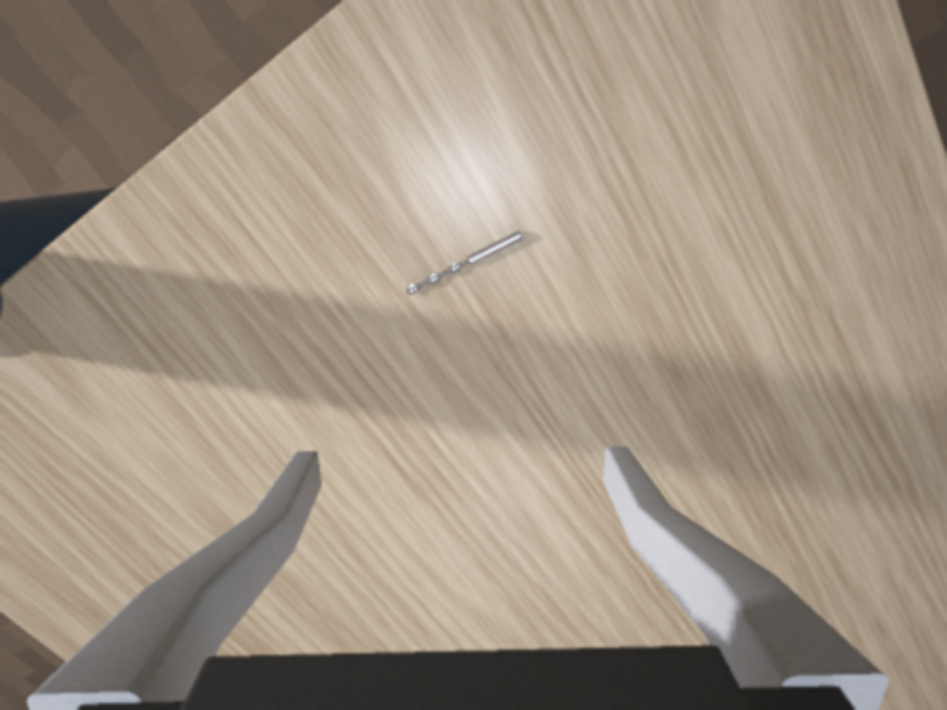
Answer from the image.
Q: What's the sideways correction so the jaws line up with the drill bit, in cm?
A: 0.5 centimetres right.
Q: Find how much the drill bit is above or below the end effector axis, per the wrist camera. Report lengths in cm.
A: 0.2 centimetres up.
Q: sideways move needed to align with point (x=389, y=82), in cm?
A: 4.0 centimetres left.
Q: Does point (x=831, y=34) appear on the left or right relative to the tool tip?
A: Right.
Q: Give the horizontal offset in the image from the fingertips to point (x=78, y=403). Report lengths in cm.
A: 27.3 centimetres left.
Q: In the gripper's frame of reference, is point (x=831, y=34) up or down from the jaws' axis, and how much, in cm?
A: 12.7 centimetres up.
